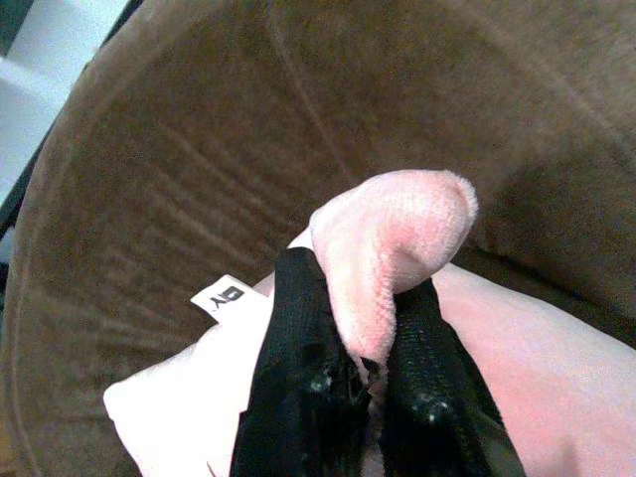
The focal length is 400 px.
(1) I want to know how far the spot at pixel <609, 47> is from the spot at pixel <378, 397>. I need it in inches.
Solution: about 9.4 in
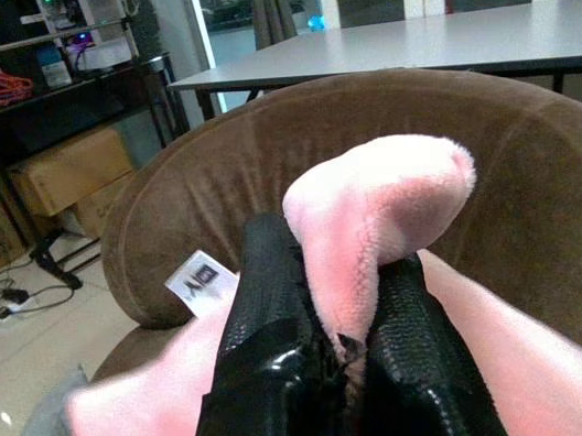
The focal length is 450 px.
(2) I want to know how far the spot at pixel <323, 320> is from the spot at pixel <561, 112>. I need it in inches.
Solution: about 23.9 in
